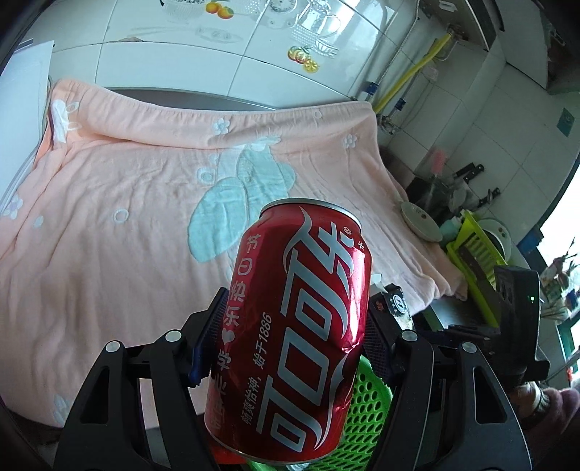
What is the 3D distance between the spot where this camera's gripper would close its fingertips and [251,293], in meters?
0.06

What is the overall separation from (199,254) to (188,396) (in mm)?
241

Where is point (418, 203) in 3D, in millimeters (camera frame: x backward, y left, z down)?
(-763, -491, -120)

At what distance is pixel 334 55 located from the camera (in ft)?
1.44

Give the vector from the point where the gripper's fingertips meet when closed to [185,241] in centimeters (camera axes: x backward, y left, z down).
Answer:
(-14.5, 14.2, -2.5)

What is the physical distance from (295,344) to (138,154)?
0.45 m

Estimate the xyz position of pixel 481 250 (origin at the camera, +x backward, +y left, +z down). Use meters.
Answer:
(-0.465, -0.538, 0.047)

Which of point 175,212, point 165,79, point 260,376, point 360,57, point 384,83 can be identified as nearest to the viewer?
point 260,376

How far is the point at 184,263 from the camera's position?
0.25 m

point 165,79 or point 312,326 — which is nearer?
point 312,326

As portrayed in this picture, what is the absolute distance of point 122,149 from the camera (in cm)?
33.0

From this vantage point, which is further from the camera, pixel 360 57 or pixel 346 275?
pixel 360 57

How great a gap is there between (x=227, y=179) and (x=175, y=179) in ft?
0.34

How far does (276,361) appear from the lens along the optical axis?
0.06 metres

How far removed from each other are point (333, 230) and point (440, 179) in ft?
2.70

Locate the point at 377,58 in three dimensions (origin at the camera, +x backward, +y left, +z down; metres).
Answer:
(-0.474, -0.252, -0.520)

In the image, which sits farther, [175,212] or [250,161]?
[250,161]

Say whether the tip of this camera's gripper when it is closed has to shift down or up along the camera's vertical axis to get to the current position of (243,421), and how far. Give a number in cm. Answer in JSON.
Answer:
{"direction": "down", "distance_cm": 3.0}

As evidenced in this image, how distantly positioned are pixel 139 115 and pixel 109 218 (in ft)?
0.81

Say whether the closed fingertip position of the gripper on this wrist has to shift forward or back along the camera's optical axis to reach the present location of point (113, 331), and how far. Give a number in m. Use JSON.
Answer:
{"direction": "forward", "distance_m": 0.023}

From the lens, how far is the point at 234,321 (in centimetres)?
7.6

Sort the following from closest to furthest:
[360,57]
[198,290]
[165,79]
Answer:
[198,290] → [165,79] → [360,57]

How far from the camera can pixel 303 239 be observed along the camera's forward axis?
8.2 centimetres

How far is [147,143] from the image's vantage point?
369 mm

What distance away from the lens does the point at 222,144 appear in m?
0.46

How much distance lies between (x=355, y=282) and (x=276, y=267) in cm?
3.0

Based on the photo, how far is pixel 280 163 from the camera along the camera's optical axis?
1.809 ft
